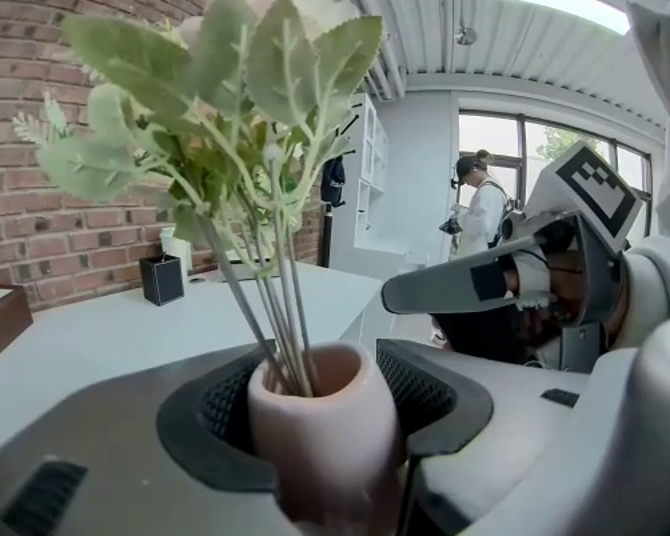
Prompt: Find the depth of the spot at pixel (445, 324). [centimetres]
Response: 13.5 centimetres.

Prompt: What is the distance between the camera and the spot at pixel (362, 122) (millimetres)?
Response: 1233 millimetres.

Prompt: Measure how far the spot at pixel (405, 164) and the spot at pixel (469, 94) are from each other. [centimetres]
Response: 132.8 centimetres.

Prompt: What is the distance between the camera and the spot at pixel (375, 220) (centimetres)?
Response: 245.3 centimetres.

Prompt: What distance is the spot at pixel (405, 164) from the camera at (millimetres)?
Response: 2273 millimetres.

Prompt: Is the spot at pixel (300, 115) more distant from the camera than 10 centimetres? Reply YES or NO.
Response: NO.

